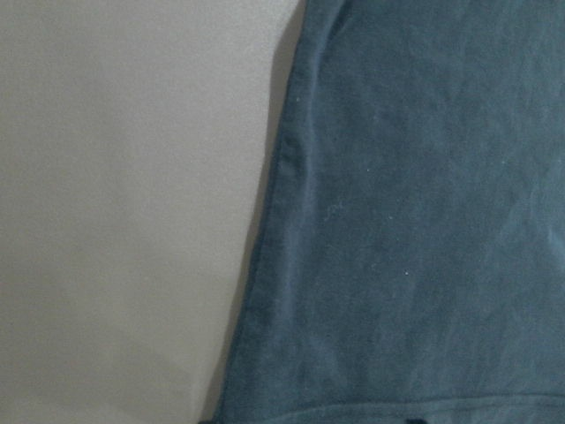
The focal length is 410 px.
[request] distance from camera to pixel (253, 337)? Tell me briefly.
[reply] That's 15.9 cm.
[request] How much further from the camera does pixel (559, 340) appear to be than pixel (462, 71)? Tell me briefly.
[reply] That's about 5.1 cm.
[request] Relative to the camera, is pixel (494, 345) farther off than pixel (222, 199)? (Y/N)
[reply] Y.
